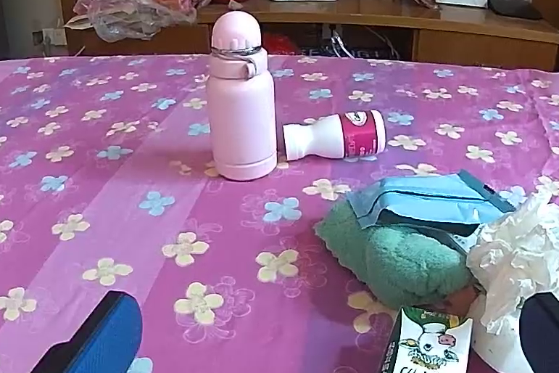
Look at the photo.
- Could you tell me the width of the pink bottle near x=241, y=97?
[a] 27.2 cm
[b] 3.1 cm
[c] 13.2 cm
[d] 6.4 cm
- d
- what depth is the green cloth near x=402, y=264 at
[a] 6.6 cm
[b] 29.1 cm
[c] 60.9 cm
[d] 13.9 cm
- b
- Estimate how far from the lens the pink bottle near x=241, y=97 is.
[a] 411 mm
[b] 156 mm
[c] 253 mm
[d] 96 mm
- a
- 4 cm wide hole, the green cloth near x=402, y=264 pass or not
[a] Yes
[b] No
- b
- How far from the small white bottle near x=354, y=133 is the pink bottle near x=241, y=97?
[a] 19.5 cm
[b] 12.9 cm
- b
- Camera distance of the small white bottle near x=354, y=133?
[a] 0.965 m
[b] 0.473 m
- b
